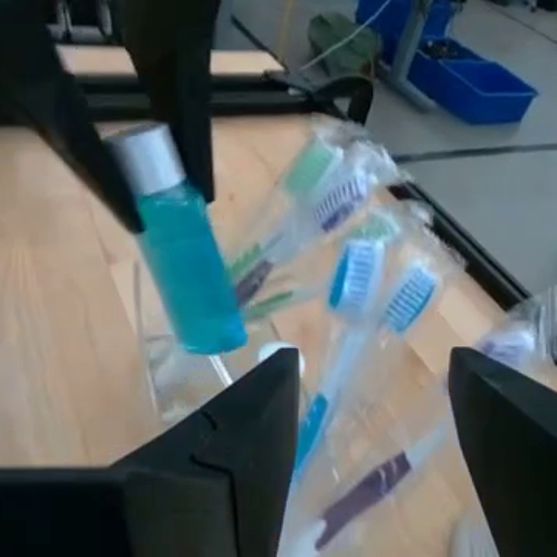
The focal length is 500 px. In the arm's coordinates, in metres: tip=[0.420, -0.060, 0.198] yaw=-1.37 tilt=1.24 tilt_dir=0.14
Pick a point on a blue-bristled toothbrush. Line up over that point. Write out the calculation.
Blue-bristled toothbrush: pixel (351, 350)
Where the gripper would land: below the picture
Offset right in the picture: about 0.014 m
Offset up in the picture: about 0.073 m
Picture right, in the arm's axes = (cos(yaw), sin(yaw)) = (cos(-1.37), sin(-1.37)) = (0.199, -0.980)
Picture up, in the arm's axes = (-sin(yaw), cos(yaw)) = (0.980, 0.199)
Move = offset right * picture right + offset up * picture up = 0.014 * (0.199, -0.980) + 0.073 * (0.980, 0.199) = (0.074, 0.001) m
Target = tip + move = (0.420, -0.060) + (0.074, 0.001) = (0.494, -0.059) m
Distance to move = sqrt(0.074^2 + 0.001^2) = 0.074 m
Lined up before moving (within 0.02 m)? 0.074 >= 0.02, so no
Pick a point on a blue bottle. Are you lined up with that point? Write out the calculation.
Blue bottle: pixel (177, 242)
Where the gripper would land: below the picture
Offset right in the picture: about -0.059 m
Offset up in the picture: about 0.072 m
Picture right, in the arm's axes = (cos(yaw), sin(yaw)) = (cos(-1.37), sin(-1.37)) = (0.199, -0.980)
Picture up, in the arm's axes = (-sin(yaw), cos(yaw)) = (0.980, 0.199)
Move = offset right * picture right + offset up * picture up = -0.059 * (0.199, -0.980) + 0.072 * (0.980, 0.199) = (0.059, 0.072) m
Target = tip + move = (0.420, -0.060) + (0.059, 0.072) = (0.479, 0.012) m
Distance to move = sqrt(0.059^2 + 0.072^2) = 0.093 m
Lined up (within 0.02 m)? 0.093 >= 0.02, so no
